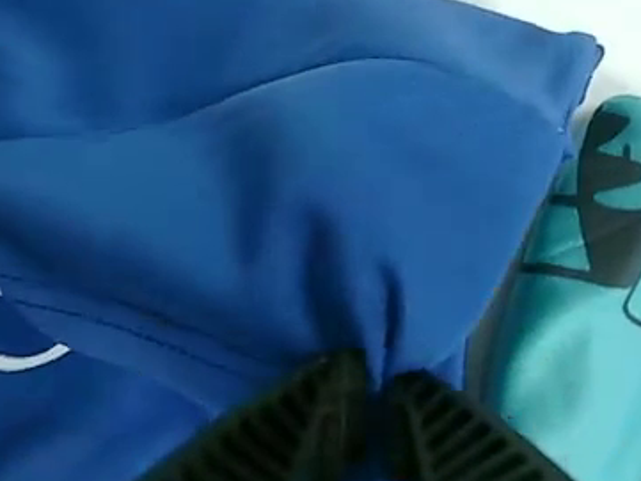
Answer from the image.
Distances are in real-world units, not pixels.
A straight line from the spot at pixel (615,20) to the spot at pixel (521,457) would be 16.2 cm long.
In the depth comparison of the spot at pixel (31,9) and the spot at pixel (446,467), the closer one is the spot at pixel (446,467).
Comparing the spot at pixel (327,297) and the spot at pixel (574,270), the more distant object is the spot at pixel (574,270).
The scene depth at the spot at pixel (521,457) is 10.2 cm.
From where the picture was taken, the spot at pixel (615,20) is about 22.3 cm away.
